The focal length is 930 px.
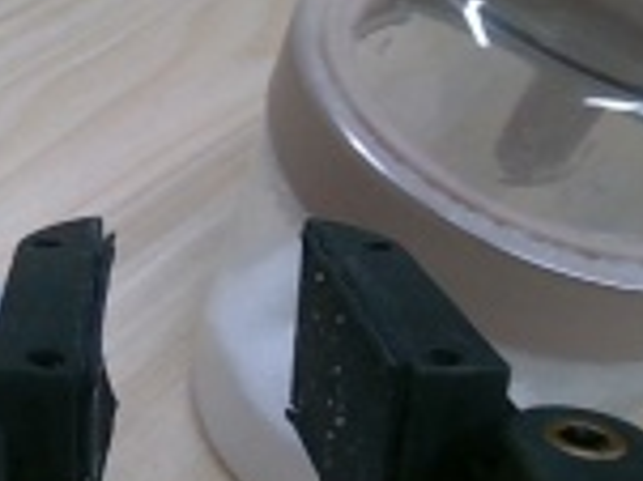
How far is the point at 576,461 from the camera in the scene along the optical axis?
0.076 metres

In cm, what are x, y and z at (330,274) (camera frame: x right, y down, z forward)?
(0.1, 0.4, 9.9)

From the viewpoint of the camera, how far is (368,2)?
135 mm

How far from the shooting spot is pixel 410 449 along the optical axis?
8.1cm

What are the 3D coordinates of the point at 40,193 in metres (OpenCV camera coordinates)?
(-0.070, -0.012, 0.225)

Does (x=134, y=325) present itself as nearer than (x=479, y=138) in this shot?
No

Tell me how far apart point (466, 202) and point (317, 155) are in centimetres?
2.2

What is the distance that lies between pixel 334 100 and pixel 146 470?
92 mm

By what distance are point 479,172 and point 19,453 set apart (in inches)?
2.96

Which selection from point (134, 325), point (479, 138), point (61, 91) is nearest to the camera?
point (479, 138)

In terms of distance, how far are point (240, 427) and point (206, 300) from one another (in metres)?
0.030

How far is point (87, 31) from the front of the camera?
270 millimetres

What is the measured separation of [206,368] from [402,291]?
4.02 inches

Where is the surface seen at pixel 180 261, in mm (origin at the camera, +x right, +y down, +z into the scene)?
(-34, 5, 223)

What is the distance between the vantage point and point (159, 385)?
199 millimetres

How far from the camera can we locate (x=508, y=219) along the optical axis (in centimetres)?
12.9

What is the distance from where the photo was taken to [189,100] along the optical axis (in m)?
0.262

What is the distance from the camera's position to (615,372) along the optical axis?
0.142 meters

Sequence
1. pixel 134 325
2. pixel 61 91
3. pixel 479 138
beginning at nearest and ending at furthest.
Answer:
pixel 479 138
pixel 134 325
pixel 61 91

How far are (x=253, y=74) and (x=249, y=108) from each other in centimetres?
1.6

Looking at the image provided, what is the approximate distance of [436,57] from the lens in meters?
0.130
